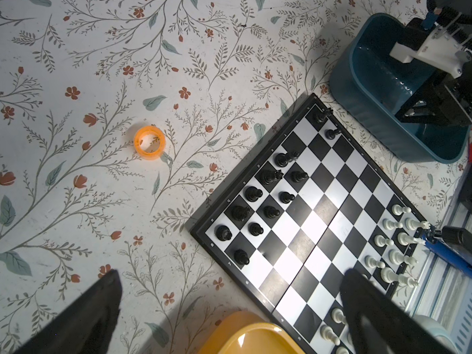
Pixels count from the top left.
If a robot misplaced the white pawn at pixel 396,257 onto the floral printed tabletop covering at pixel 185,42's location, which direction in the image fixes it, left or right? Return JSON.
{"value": "right"}

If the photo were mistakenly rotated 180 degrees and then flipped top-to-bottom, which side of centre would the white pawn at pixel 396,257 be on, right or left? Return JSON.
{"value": "left"}

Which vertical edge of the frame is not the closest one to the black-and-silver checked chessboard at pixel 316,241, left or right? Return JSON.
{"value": "left"}

